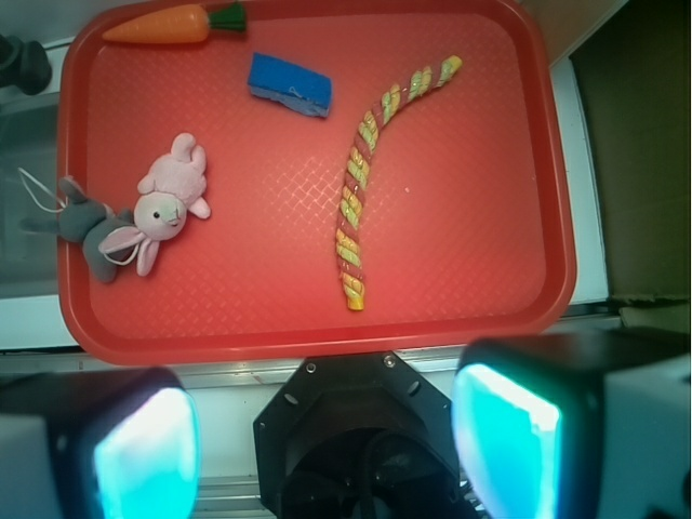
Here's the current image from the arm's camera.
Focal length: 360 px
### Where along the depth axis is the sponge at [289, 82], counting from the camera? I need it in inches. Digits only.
10.9

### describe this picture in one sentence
a view from above, past an open gripper with glowing cyan fingertips, of a red tray with a few small toys and other colorful items on it.

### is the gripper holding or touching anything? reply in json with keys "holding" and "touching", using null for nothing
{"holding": null, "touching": null}

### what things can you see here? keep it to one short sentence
a toy carrot, a blue block that looks like a sponge, a twisted striped stick, and pink and grey plush toys, with a red tray under them.

